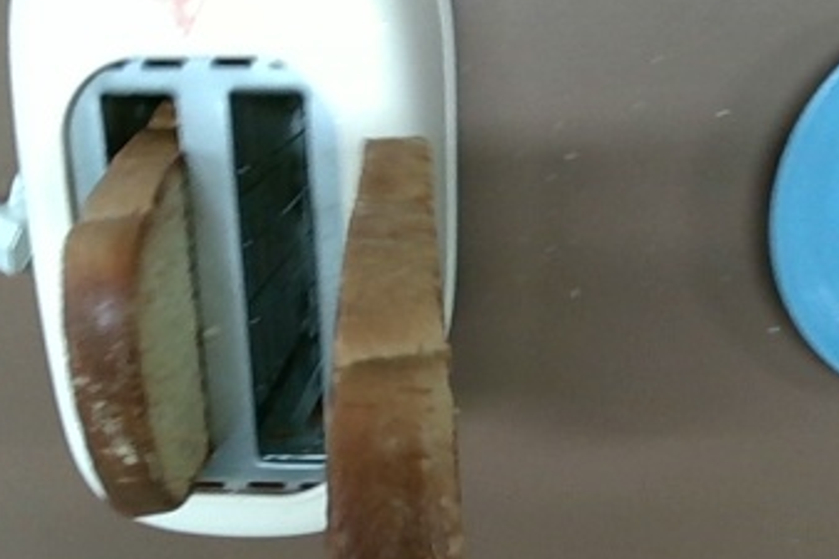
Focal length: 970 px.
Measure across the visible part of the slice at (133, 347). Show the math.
Real size ≈ 10.7 cm
Edges: (116, 157), (149, 513)
Size in pixels = √((149 − 116)² + (513 − 157)²) = 358 px
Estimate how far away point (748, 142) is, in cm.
45.2
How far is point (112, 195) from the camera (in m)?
0.279
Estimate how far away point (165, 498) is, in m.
0.287
